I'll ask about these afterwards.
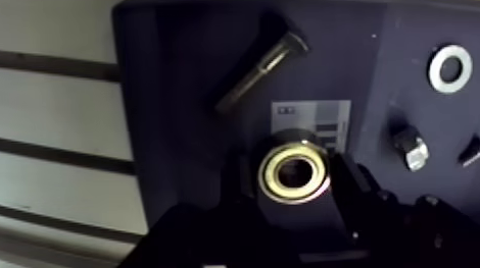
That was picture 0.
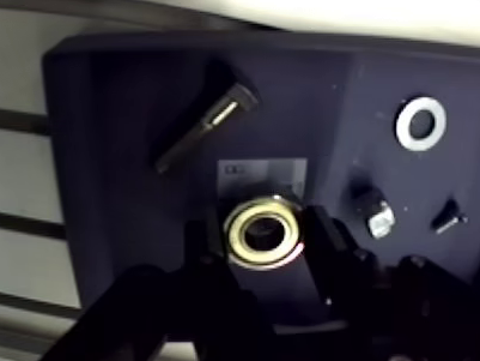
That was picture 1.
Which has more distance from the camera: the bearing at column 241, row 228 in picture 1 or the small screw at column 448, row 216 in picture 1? It would be the small screw.
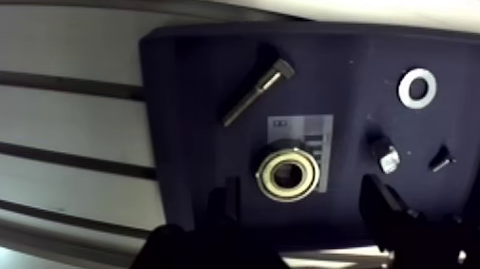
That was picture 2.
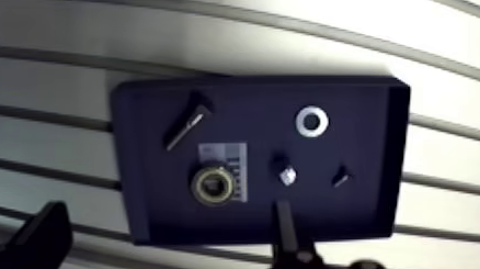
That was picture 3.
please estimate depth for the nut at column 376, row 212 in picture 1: It's roughly 7.1 inches from the lens.
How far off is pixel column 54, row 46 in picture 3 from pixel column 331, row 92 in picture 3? It's about 8.4 inches.
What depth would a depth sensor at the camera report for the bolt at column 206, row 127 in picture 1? Its depth is about 6.3 inches.
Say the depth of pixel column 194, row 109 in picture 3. I'd estimate 11.8 inches.
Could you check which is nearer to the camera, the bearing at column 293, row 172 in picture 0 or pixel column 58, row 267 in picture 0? the bearing at column 293, row 172 in picture 0
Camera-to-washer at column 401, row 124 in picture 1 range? Close to 7.0 inches.
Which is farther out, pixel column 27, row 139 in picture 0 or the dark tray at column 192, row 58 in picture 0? Pixel column 27, row 139 in picture 0 sits farther back.
